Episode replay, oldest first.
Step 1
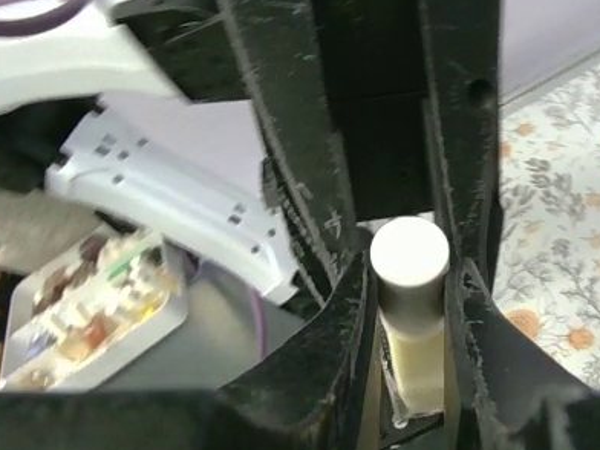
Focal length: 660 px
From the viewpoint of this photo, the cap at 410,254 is 129 millimeters away.
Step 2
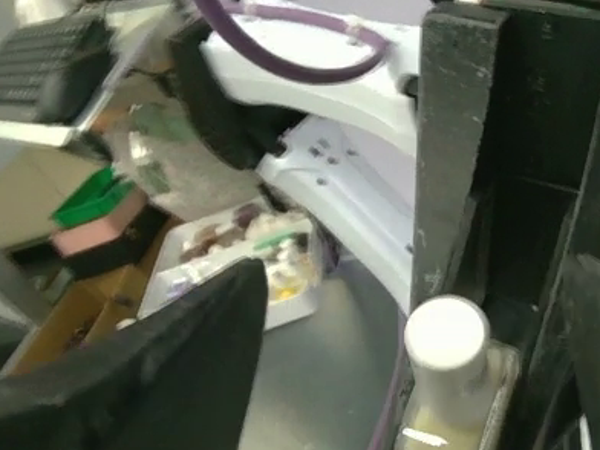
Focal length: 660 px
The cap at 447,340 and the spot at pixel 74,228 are 2482 millimeters apart.
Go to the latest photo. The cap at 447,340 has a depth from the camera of 124 millimeters.
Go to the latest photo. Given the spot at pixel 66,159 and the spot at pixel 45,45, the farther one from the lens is the spot at pixel 66,159.
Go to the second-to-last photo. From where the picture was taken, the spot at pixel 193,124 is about 819 millimeters away.
